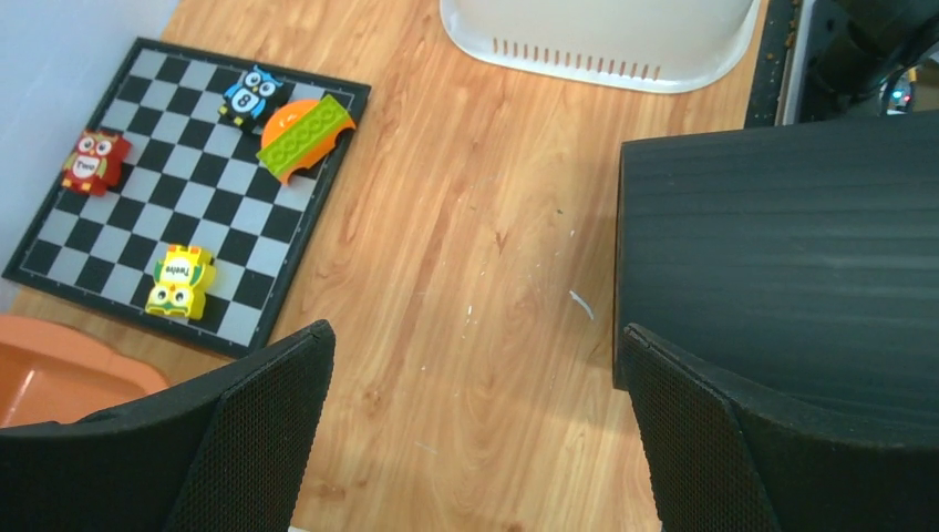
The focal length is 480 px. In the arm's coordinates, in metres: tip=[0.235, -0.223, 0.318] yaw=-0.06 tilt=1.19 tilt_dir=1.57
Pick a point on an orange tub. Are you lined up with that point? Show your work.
Orange tub: at (83, 365)
Going straight down, the gripper lands at: (526, 394)
Error right in the image ≈ -0.344 m
Error up in the image ≈ 0.009 m
Image right, in the arm's axes = (cos(yaw), sin(yaw)) = (cos(-0.06), sin(-0.06)) = (0.998, -0.060)
Image up, in the arm's axes = (-sin(yaw), cos(yaw)) = (0.060, 0.998)
Move = error right · image right + error up · image up = -0.344 · (0.998, -0.060) + 0.009 · (0.060, 0.998) = (-0.343, 0.030) m
New position = tip + move = (0.235, -0.223) + (-0.343, 0.030) = (-0.108, -0.193) m
Length of the move = √((-0.343)² + 0.030²) = 0.344 m
Lined up (within 0.02 m)? 0.344 ≥ 0.02, so no
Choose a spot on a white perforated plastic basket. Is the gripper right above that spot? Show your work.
White perforated plastic basket: at (643, 44)
Going straight down, the gripper lands at: (526, 394)
Error right in the image ≈ 0.123 m
Error up in the image ≈ 0.335 m
Image right, in the arm's axes = (cos(yaw), sin(yaw)) = (cos(-0.06), sin(-0.06)) = (0.998, -0.060)
Image up, in the arm's axes = (-sin(yaw), cos(yaw)) = (0.060, 0.998)
Move = error right · image right + error up · image up = 0.123 · (0.998, -0.060) + 0.335 · (0.060, 0.998) = (0.143, 0.327) m
New position = tip + move = (0.235, -0.223) + (0.143, 0.327) = (0.378, 0.104) m
Length of the move = √(0.143² + 0.327²) = 0.357 m
Lined up (within 0.02 m)? 0.357 ≥ 0.02, so no
